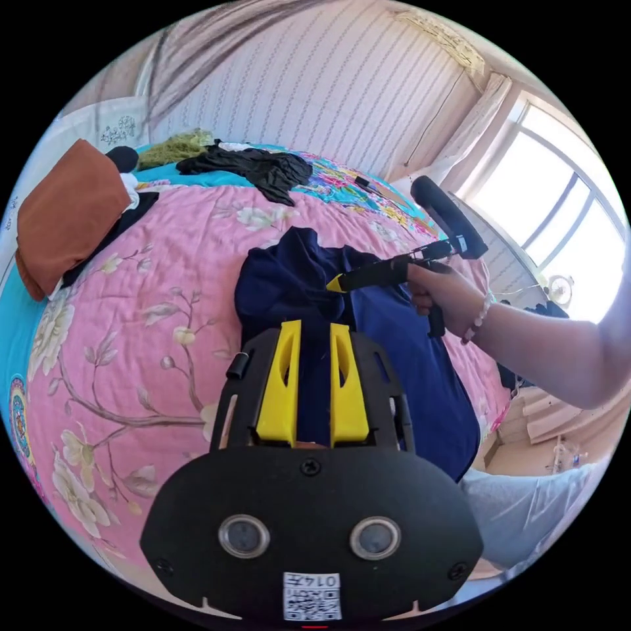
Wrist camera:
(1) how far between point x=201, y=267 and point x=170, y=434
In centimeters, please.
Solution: 27.9 centimeters
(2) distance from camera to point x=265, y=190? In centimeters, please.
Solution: 56.7 centimeters
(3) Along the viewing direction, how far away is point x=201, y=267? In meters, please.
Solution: 0.296 meters
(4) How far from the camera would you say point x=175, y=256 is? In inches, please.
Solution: 11.3 inches
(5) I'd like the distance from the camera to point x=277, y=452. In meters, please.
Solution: 0.049 meters
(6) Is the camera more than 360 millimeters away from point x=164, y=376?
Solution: no
